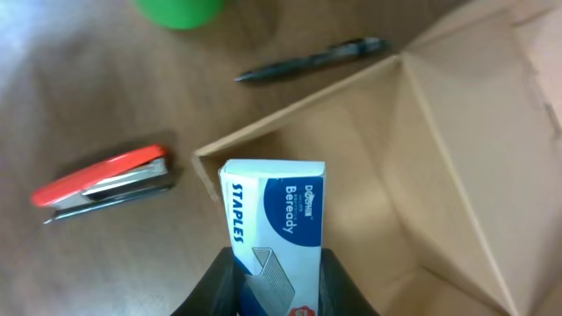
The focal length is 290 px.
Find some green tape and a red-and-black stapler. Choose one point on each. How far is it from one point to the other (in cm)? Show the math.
Green tape: pixel (180, 14), depth ≈ 23.4 cm
Red-and-black stapler: pixel (129, 176), depth ≈ 23.2 cm
Difference in the image plane ≈ 14.0 cm
Depth difference = 23.4 − 23.2 = 0.2 cm
Distance = √(difference in the image plane² + depth difference²) = √(14.0² + 0.2²) = 14.0 cm
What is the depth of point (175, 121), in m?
0.252
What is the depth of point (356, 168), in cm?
27.3
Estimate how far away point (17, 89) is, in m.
0.236
